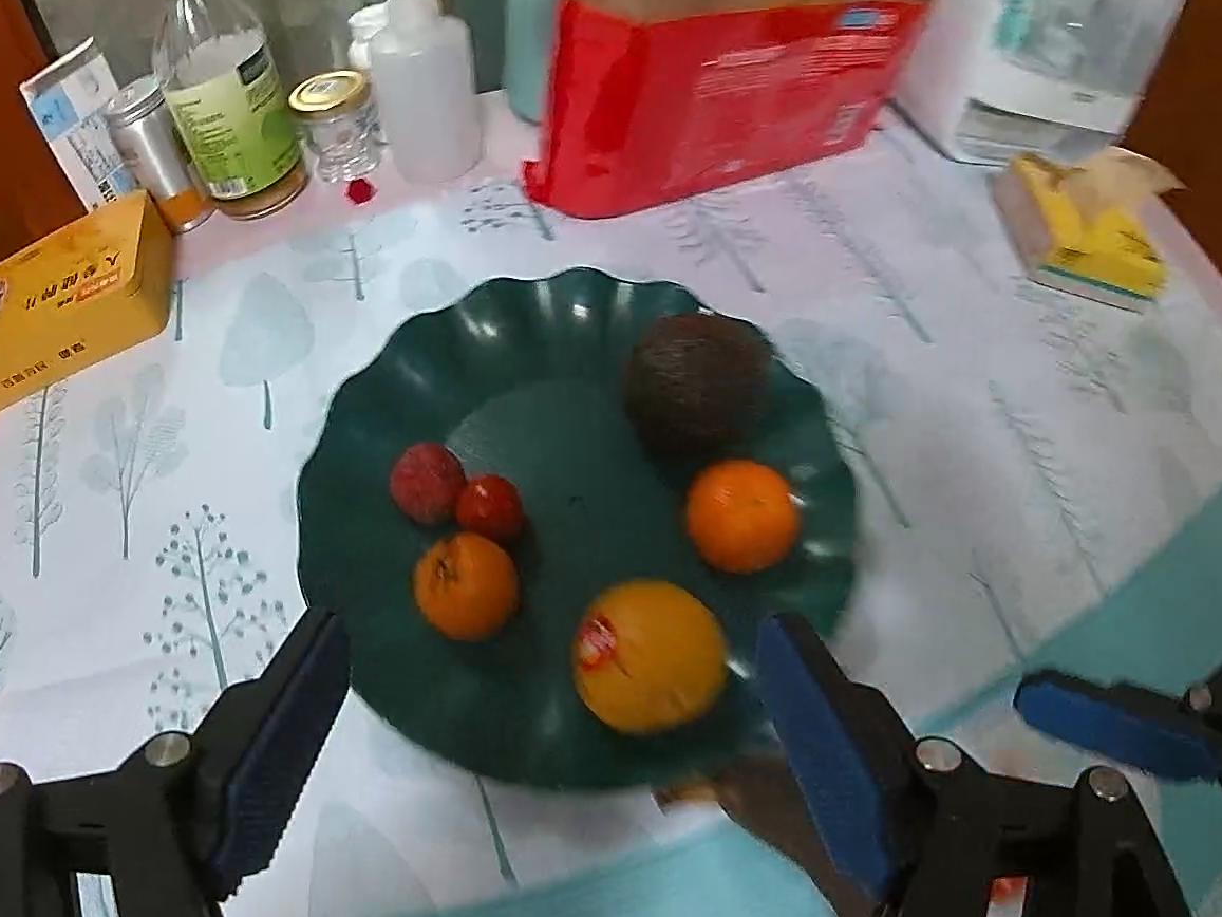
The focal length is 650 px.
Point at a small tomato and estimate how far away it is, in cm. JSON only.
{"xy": [491, 508], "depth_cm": 26.0}
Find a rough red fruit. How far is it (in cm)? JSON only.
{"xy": [425, 479], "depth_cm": 26.7}
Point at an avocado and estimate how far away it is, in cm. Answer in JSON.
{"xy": [693, 385], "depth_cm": 25.9}
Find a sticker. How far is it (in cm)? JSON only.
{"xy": [597, 643], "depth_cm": 21.4}
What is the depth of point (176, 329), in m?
0.353
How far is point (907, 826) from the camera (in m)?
0.061
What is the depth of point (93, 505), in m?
0.296
